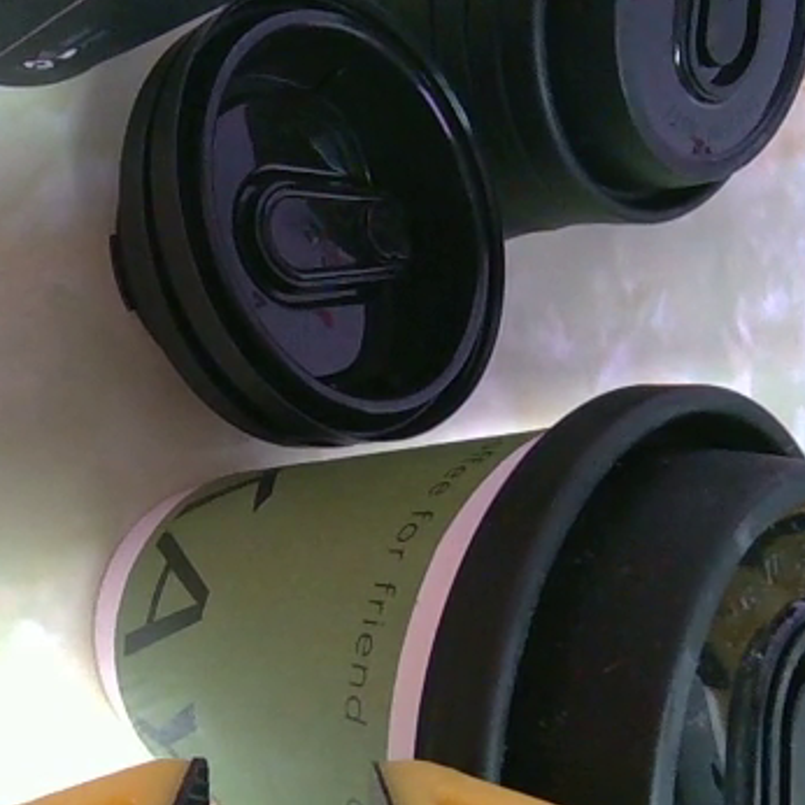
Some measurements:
- If things can only be pushed leftward in the camera's view, which of the black lid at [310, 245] or the green-walled paper cup should be pushed to widen the gap between them?
- The black lid
- Which direction, left or right, would a camera pan that heads toward the green-walled paper cup?
- Right
